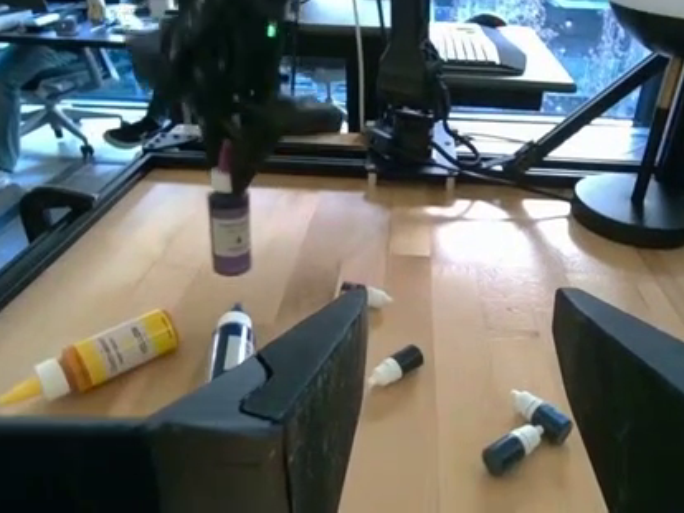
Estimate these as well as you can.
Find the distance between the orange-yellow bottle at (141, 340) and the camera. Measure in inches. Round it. About 16 in
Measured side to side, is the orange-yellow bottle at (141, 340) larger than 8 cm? No
